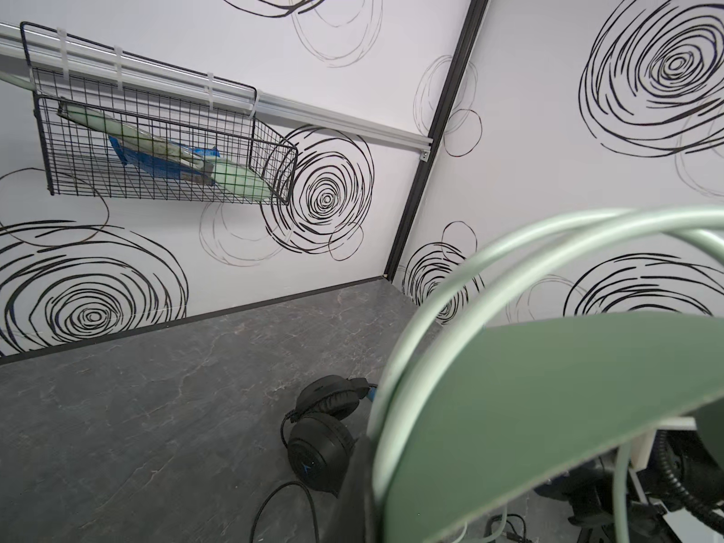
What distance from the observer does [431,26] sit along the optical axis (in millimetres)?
707

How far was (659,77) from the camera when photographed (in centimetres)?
51.9

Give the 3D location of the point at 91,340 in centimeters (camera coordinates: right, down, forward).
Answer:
(-48.3, 11.6, 57.7)

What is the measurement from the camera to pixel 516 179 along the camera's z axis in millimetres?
727

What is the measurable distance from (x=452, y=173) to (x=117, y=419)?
869 millimetres

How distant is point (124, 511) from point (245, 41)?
2.097ft

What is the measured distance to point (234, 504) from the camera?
40.6 cm

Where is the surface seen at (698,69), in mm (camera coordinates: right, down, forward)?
(575, -321, 483)

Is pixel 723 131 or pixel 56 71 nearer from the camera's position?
pixel 56 71

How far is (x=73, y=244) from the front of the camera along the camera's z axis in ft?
1.711

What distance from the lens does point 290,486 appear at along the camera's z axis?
438mm

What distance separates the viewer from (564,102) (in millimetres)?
635

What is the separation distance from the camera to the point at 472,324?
0.218 feet

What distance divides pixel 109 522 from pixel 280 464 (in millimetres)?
194

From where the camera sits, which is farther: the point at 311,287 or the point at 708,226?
the point at 311,287

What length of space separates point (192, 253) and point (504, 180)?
2.417 feet

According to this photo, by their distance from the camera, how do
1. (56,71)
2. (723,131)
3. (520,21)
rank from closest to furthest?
(56,71) < (723,131) < (520,21)
